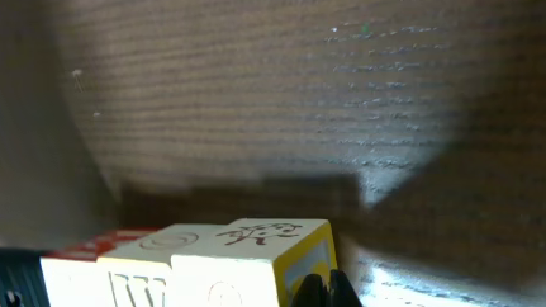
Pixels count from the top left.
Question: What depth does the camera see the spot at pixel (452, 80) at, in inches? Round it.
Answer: 3 inches

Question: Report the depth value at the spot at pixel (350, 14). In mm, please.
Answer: 97 millimeters

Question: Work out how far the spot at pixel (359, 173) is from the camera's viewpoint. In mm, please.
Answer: 103 millimeters

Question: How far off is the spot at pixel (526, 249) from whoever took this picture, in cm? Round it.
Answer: 8 centimeters

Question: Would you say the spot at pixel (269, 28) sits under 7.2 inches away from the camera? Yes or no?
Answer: yes

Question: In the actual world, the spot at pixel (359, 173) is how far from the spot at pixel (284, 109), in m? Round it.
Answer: 0.03 meters

